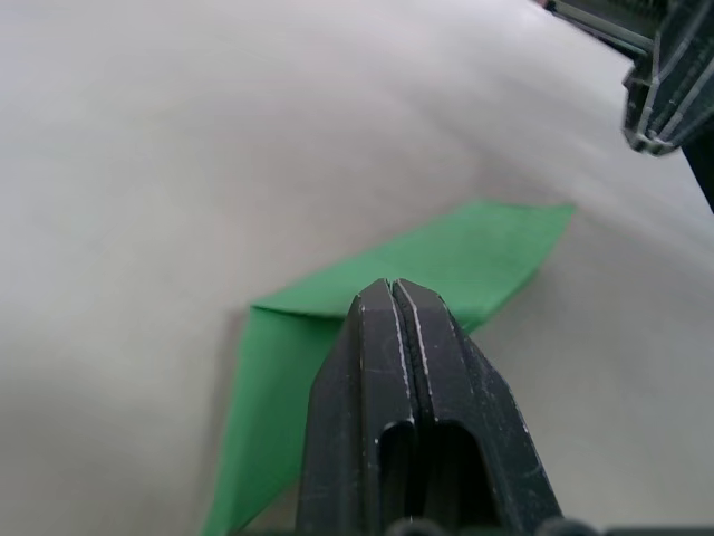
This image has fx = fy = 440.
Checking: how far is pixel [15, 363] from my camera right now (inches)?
Roughly 3.1 inches

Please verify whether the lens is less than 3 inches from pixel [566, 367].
No

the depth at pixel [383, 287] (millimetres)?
Roughly 90 millimetres

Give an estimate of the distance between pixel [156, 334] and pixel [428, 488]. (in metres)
Roughly 0.063 metres

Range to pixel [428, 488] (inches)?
Roughly 2.4 inches

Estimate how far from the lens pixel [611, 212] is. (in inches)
Roughly 8.0 inches

